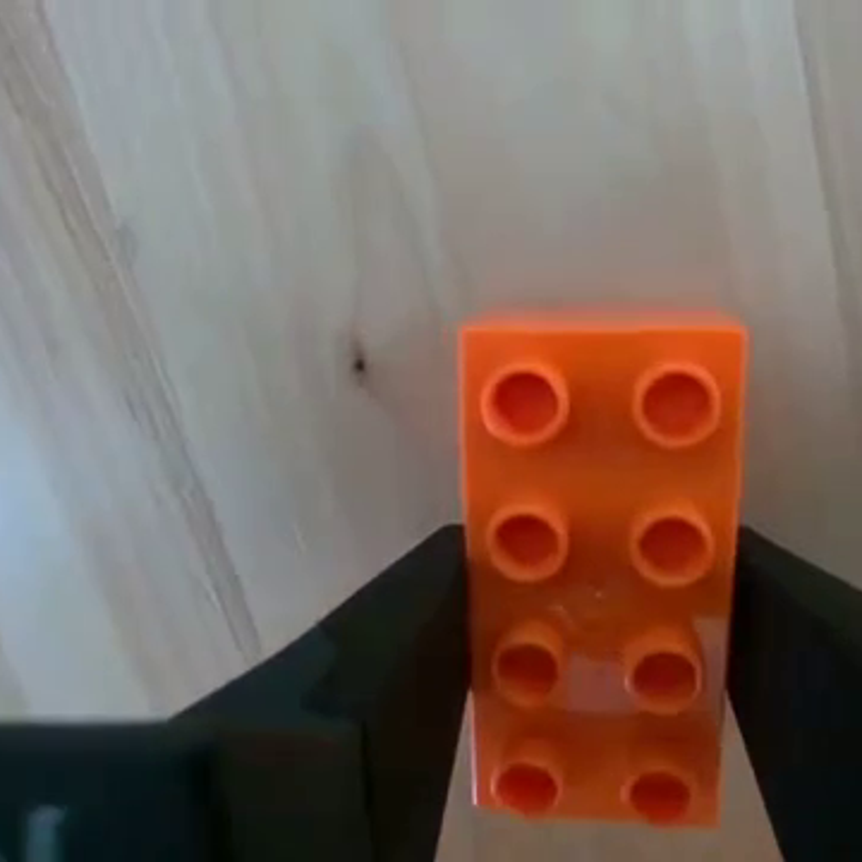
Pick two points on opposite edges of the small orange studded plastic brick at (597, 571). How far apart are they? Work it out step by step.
Physical size: about 2.9 cm
Edges: (470, 571), (731, 571)
Size in the image = 731 - 470 = 261 px
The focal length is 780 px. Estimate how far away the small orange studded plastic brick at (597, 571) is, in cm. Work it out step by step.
Depth = focal length * physical size / size in the image = 780 * 2.9 / 261 = 8.7 cm
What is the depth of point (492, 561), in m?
0.085
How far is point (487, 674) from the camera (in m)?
0.091
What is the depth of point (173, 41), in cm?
9.9
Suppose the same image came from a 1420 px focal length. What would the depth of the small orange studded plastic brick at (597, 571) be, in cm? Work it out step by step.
Depth = focal length * physical size / size in the image = 1420 * 2.9 / 261 = 15.8 cm
